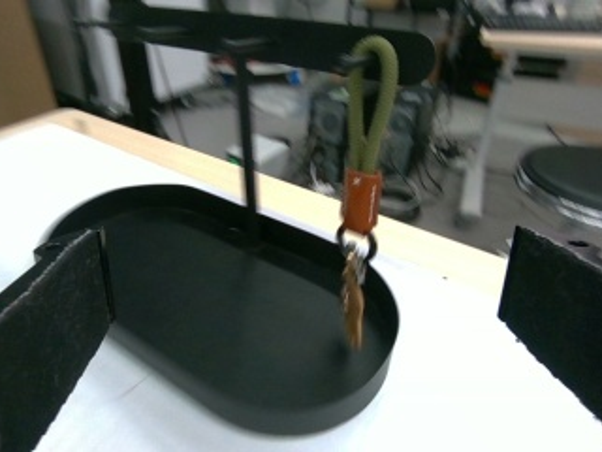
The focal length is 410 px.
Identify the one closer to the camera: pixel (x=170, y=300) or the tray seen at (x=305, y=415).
The tray seen at (x=305, y=415)
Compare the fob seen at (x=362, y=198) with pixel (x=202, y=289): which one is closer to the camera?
The fob seen at (x=362, y=198)
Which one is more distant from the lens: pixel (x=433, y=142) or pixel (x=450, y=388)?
Pixel (x=433, y=142)
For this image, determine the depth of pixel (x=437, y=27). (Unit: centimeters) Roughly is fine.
259 cm
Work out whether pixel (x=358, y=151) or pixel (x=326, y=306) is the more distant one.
Pixel (x=326, y=306)
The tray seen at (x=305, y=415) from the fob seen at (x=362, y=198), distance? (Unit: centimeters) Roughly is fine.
12 cm
